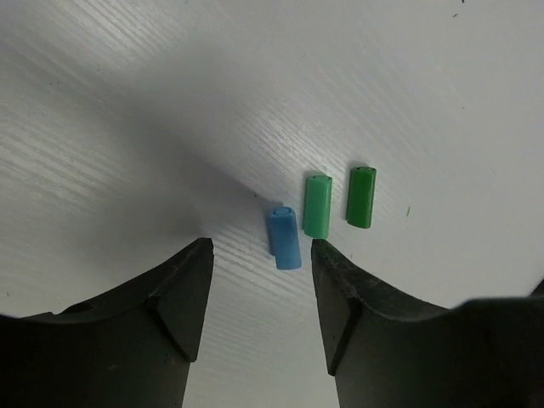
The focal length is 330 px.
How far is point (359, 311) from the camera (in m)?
0.07
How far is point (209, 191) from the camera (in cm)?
14.9
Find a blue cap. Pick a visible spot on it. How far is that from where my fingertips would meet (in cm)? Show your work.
Where the fingertips would meet: at (261, 245), depth: about 14.9 cm
Blue cap: at (282, 229), depth: about 15.8 cm
Forward = object depth - fingertip depth = 15.8 - 14.9 = 0.9 cm
Right of the fingertips: about 1.0 cm
Down from the fingertips: about -0.7 cm
Distance = sqrt(forward^2 + right^2 + down^2) = sqrt(0.9^2 + 1.0^2 + (-0.7)^2) = 1.5 cm
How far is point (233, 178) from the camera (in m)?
0.15
